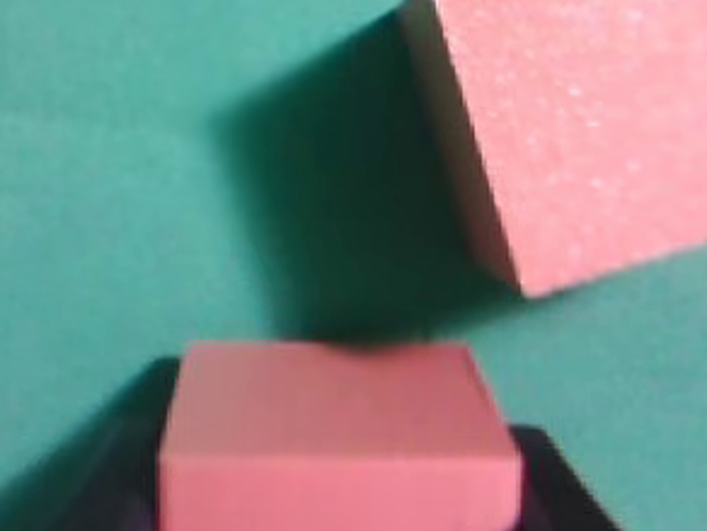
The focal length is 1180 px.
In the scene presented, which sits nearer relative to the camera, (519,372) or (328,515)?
(328,515)

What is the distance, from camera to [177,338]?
136mm

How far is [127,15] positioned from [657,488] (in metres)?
0.080

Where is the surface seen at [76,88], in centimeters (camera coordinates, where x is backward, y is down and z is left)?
(-13.3, -2.0, 3.1)

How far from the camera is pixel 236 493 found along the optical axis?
101 millimetres

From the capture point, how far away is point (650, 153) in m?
0.105

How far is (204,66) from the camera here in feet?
0.435

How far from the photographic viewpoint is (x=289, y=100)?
133 millimetres

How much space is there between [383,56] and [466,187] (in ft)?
0.066

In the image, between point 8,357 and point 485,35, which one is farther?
point 8,357

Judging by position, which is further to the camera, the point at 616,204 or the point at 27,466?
the point at 27,466

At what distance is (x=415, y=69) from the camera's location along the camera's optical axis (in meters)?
0.133

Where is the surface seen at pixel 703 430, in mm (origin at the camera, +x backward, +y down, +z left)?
(-138, 18, -40)

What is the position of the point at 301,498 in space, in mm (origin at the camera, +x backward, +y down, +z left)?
(-101, 19, 4)

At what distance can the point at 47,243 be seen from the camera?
5.28 inches

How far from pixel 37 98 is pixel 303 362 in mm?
42

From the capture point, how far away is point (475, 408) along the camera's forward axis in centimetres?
11.4

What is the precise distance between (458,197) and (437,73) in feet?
0.061

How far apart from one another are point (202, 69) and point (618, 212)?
0.052 m

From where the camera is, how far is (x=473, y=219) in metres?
0.124
